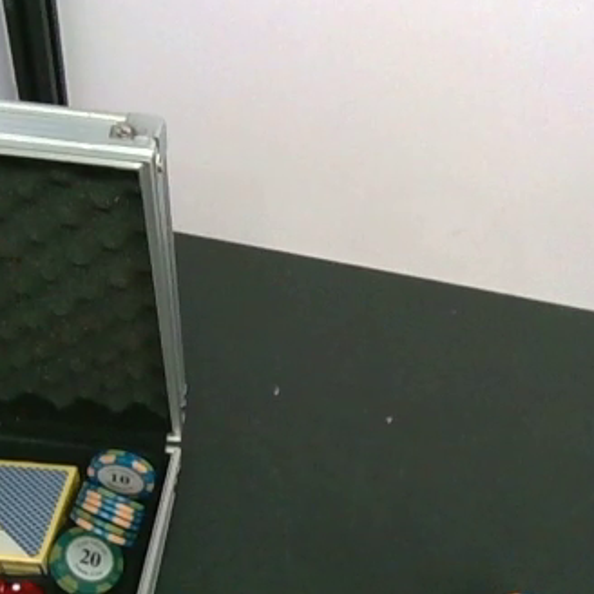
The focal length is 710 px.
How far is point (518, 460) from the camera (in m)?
0.504
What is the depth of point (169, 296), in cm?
34.6
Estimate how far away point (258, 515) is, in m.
0.448
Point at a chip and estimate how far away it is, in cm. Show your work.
Pixel: (86, 564)
Edge pixels: (53, 549), (116, 580)
Size in pixels = √((116 - 53)² + (580 - 549)²) = 70 px
Physical size ≈ 3.8 cm
Distance from the camera = focal length · physical size / size in pixels = 710 · 3.8 / 70 = 38.5 cm
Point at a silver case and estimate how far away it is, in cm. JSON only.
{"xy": [125, 142], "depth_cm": 28.2}
